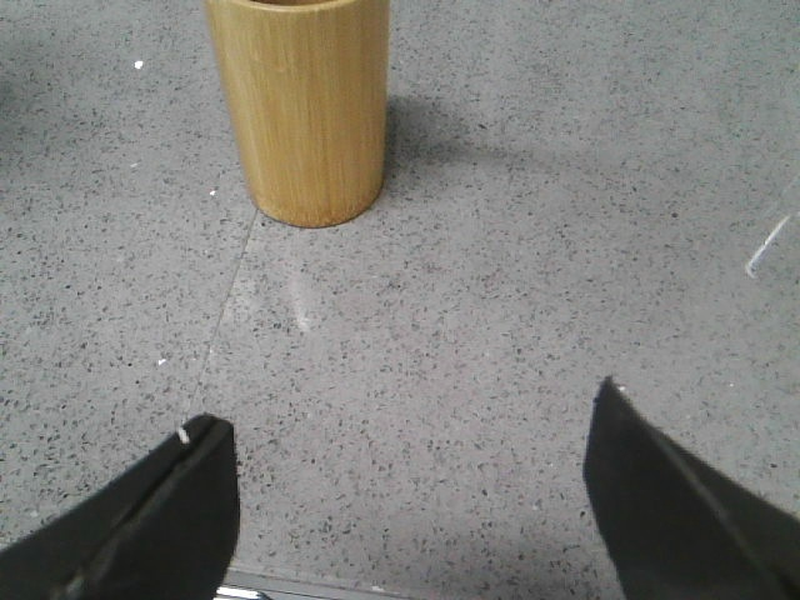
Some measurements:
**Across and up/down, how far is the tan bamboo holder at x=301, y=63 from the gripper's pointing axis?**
To center the tan bamboo holder at x=301, y=63 on the tool axis, the gripper moves 4.3 cm left and 6.7 cm up.

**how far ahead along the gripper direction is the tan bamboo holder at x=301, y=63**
17.3 cm ahead.

